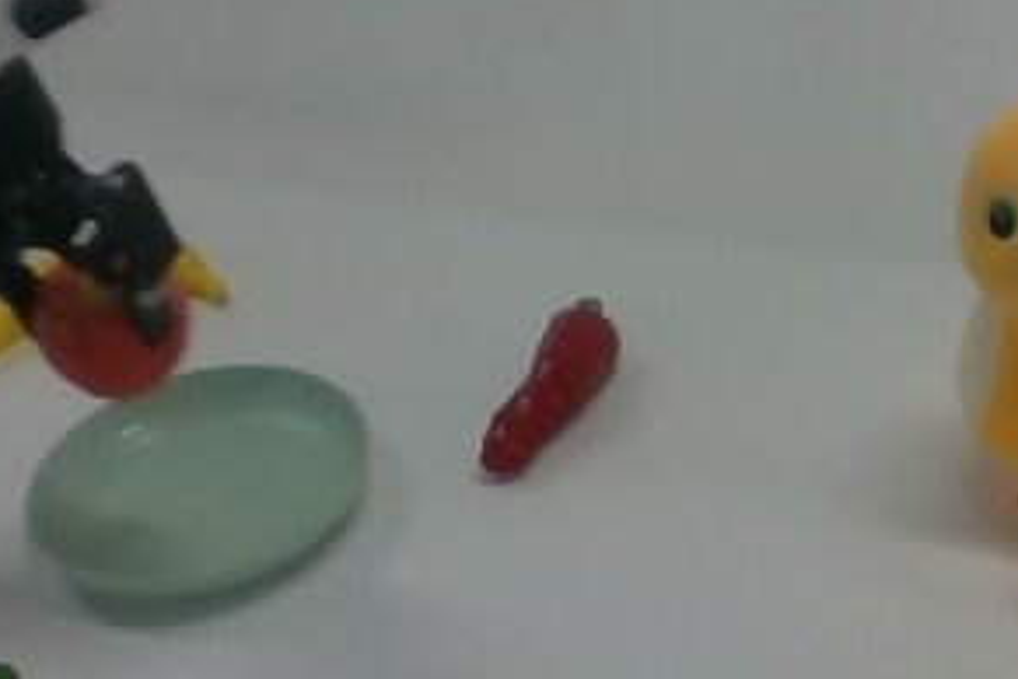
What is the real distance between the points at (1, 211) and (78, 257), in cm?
4.5
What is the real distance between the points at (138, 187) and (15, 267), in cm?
11.8
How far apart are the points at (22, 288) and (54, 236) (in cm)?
8.3
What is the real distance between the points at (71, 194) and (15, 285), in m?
0.10
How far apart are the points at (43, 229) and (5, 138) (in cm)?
5.7
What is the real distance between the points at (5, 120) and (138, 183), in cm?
6.9
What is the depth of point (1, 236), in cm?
104.7
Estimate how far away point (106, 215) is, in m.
1.00
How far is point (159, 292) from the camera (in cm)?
105.4
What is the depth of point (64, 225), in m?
1.02
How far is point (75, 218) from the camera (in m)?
1.02
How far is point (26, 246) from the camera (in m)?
1.05
